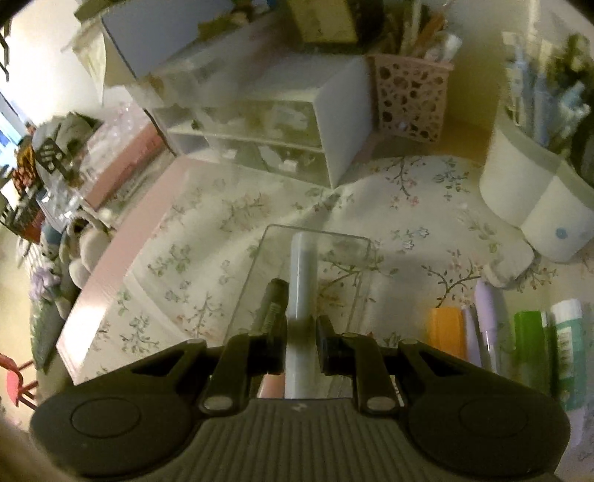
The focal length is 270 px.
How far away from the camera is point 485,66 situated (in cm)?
17.6

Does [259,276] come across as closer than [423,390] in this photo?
No

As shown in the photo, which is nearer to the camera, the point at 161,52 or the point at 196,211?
the point at 161,52

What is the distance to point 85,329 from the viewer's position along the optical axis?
24.3 centimetres

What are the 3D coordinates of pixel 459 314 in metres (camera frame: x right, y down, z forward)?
(0.107, 0.038, 0.160)

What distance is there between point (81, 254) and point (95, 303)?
0.35m

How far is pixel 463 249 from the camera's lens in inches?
7.53

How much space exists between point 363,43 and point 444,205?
0.16 m

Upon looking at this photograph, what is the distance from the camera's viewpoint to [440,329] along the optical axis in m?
0.16

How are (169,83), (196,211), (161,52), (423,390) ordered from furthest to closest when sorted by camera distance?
(196,211) → (169,83) → (161,52) → (423,390)

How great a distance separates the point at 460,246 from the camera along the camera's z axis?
0.19m

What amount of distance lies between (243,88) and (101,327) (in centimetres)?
27.8

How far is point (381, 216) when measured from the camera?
0.22 m

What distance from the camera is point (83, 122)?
0.63 meters

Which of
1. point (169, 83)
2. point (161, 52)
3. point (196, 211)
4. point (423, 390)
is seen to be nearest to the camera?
point (423, 390)

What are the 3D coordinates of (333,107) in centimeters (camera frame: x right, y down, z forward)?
(2.6, -11.3, 18.7)

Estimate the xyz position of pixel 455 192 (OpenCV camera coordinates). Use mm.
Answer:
(139, -58, 213)

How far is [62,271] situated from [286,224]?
0.65 metres

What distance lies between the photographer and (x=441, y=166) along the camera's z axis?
21.5cm

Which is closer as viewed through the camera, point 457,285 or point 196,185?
point 457,285

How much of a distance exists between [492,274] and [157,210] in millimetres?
342

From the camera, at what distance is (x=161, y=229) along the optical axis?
10.84 inches

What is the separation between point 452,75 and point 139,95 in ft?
1.07
